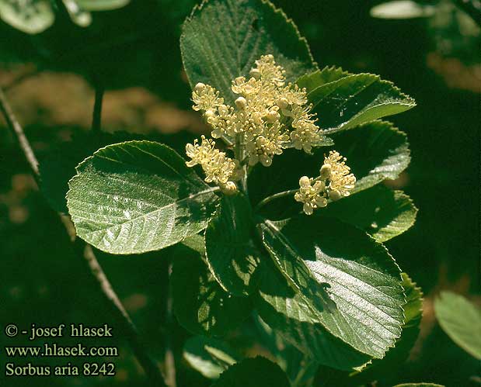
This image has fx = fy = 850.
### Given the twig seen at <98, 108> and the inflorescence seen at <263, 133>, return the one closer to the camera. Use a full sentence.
The nearer to the camera, of the twig seen at <98, 108> and the inflorescence seen at <263, 133>, is the inflorescence.

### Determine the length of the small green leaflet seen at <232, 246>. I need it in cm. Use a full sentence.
The real-world length of the small green leaflet seen at <232, 246> comes to approximately 4.9 centimeters.

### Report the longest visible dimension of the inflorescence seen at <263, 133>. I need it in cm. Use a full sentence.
The true length of the inflorescence seen at <263, 133>, not its pixel size, is 9.4 centimeters.

